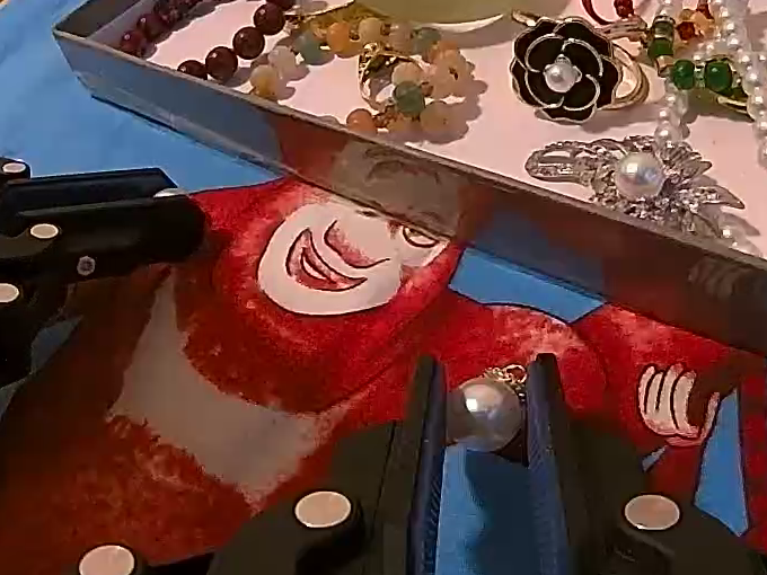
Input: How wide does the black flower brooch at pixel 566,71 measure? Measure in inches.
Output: Somewhere near 1.2 in.
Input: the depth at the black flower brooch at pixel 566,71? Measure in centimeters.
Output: Roughly 17.8 cm from the viewpoint.
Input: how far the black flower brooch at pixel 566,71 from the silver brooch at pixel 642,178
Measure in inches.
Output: 1.6 in or so.
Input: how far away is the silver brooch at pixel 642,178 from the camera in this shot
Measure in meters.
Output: The depth is 0.152 m.
